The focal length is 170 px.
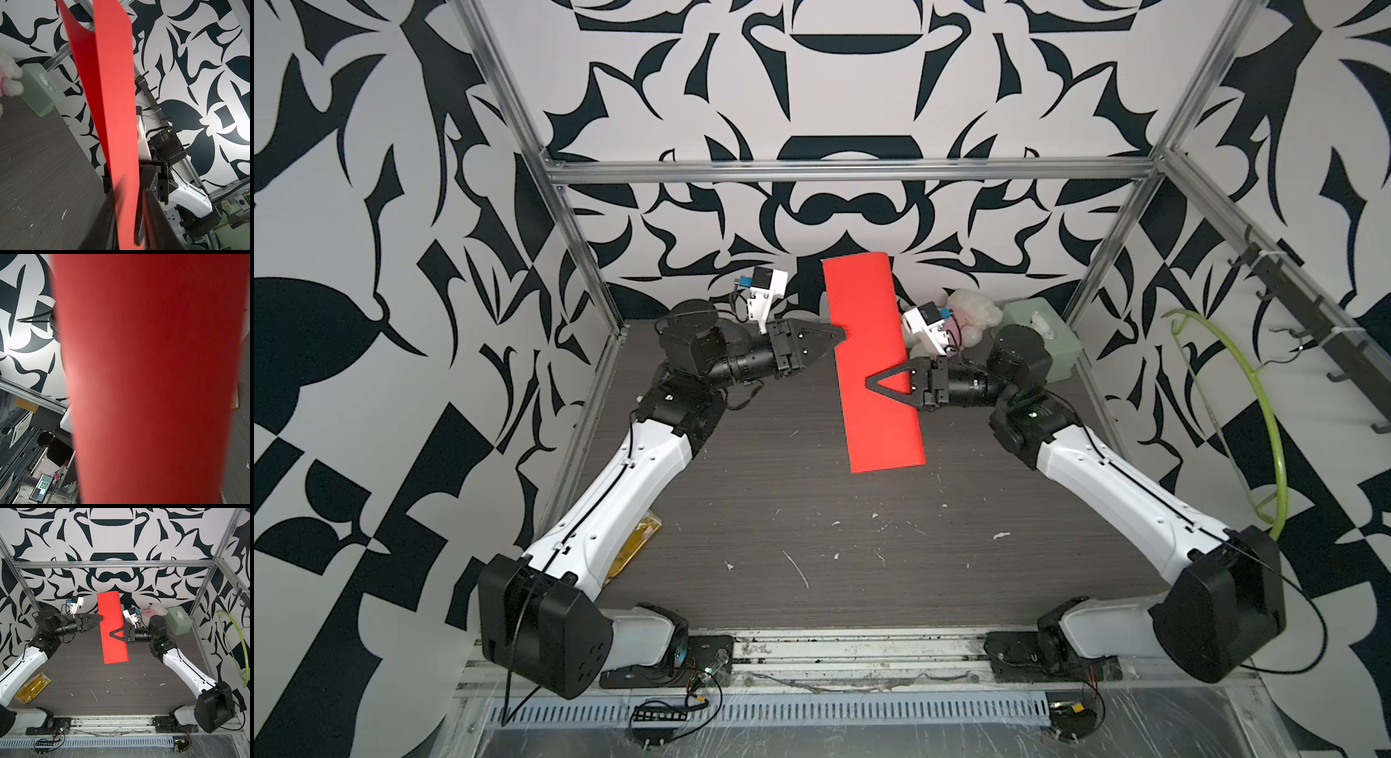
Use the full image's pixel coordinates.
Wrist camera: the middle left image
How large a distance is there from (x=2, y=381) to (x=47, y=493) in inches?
33.60

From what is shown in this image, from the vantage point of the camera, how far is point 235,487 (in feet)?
0.253

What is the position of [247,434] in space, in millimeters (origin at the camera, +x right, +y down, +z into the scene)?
(337, 142, 425)

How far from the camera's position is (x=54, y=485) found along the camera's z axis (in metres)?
0.100

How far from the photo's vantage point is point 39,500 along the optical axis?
0.088 m

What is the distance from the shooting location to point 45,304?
2.150ft

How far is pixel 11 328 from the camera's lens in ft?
2.317

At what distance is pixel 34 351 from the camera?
73.7cm

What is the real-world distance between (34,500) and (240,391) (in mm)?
591

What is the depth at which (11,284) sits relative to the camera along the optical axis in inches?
25.18

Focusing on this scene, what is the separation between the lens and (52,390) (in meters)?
0.807

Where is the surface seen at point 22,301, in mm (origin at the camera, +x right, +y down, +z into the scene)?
(-366, -266, 659)
